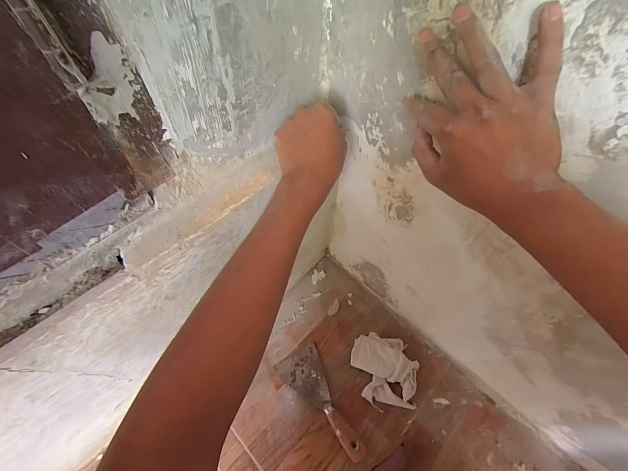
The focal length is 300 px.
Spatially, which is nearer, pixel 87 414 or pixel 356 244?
pixel 87 414

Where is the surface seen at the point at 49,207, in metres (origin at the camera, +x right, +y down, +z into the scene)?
(-0.208, -0.022, 0.232)

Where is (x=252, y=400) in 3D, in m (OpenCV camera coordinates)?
(-0.108, 0.292, 0.524)

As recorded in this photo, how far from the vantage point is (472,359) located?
51.8cm

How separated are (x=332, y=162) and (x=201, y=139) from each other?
13.6 cm

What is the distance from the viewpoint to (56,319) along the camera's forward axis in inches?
10.19

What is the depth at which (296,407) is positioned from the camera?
20.38 inches

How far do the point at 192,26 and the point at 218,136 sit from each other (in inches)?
3.86

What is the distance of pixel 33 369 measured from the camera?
0.267 m

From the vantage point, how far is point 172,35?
0.226m

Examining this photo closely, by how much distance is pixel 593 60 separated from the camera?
0.637 feet

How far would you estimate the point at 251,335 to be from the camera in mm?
239

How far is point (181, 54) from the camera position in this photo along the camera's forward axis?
23.9 centimetres

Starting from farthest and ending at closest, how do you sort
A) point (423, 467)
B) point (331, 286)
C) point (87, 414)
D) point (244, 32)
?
point (331, 286)
point (423, 467)
point (87, 414)
point (244, 32)

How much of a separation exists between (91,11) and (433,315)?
0.555 meters

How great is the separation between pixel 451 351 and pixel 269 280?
449 millimetres

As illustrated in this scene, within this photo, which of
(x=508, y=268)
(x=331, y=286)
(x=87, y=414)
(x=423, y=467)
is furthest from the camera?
(x=331, y=286)

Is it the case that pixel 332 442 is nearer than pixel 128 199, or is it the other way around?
pixel 128 199

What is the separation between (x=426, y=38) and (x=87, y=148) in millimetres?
288

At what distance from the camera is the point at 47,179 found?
0.220 m

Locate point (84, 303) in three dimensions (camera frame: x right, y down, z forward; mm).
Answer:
(-209, 62, 269)

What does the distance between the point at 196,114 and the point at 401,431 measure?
556mm

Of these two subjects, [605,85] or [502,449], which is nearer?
[605,85]
